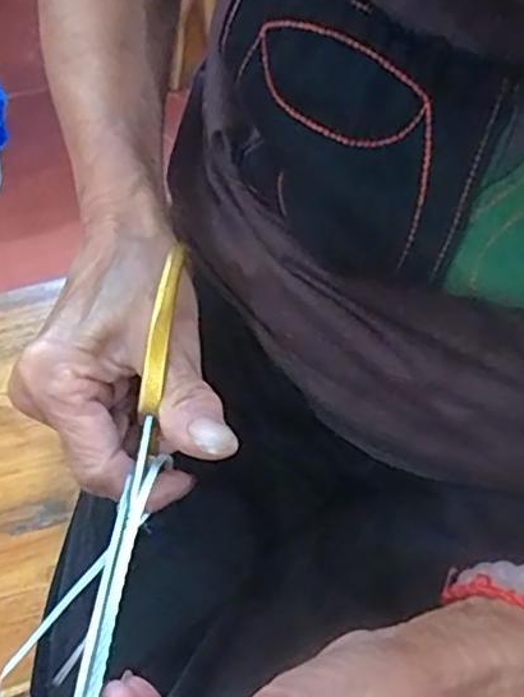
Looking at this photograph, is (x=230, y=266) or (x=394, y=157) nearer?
(x=394, y=157)

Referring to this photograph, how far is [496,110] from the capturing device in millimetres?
242

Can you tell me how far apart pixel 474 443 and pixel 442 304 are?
0.208 feet

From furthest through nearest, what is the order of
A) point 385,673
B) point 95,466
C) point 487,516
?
1. point 487,516
2. point 95,466
3. point 385,673

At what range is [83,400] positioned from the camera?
0.238 metres

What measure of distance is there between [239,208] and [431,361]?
10.1 centimetres

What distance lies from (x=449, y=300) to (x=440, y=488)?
89mm

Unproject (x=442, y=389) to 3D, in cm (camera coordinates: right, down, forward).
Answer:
(6.3, 1.6, 27.3)

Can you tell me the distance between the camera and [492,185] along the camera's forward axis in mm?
246

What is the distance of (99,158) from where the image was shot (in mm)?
285

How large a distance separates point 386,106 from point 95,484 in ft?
0.503

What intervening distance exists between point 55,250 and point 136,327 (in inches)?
36.55

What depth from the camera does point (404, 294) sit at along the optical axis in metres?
0.251

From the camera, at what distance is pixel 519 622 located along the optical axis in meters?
0.193

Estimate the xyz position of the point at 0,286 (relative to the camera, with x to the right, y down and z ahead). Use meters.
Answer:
(-0.394, -0.093, 1.076)

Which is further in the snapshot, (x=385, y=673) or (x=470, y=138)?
(x=470, y=138)

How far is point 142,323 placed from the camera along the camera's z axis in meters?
0.245

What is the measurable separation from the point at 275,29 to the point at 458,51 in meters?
0.056

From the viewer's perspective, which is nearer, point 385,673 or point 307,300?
point 385,673

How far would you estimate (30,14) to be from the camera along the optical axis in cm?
155.3

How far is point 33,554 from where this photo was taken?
39.9 cm

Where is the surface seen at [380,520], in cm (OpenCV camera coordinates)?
(4.7, 7.1, 30.2)

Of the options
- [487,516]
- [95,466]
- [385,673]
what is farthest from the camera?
[487,516]
